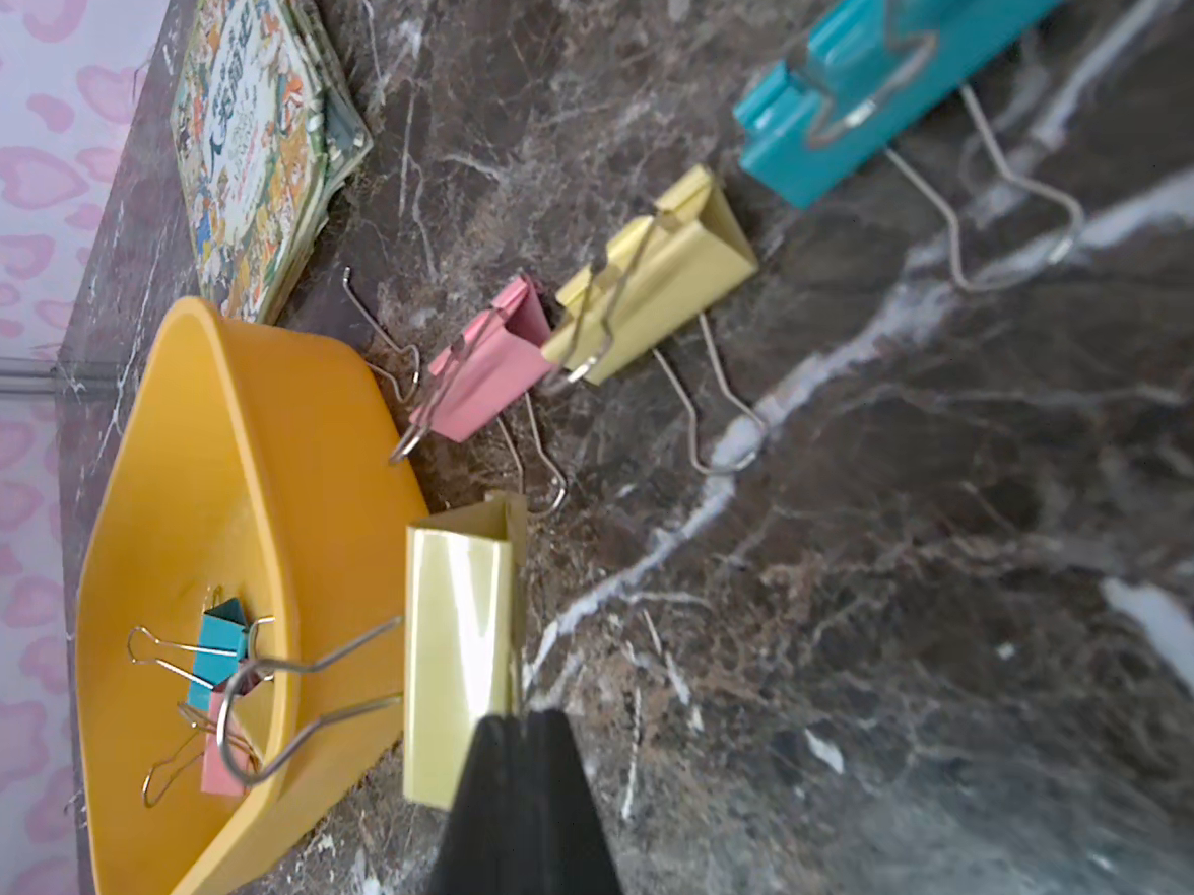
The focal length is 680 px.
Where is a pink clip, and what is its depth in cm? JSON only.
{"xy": [508, 366], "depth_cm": 19.0}
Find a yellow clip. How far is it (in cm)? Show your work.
Pixel: (467, 548)
Endpoints: (406, 648), (521, 651)
Apparent size = √((521 - 406)² + (651 - 648)²) = 115 px
Actual size ≈ 1.6 cm
Depth = focal length · actual size / apparent size = 680 · 1.6 / 115 = 9.5 cm
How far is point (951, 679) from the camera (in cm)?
12.1
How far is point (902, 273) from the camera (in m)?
0.13
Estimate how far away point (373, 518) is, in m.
0.21
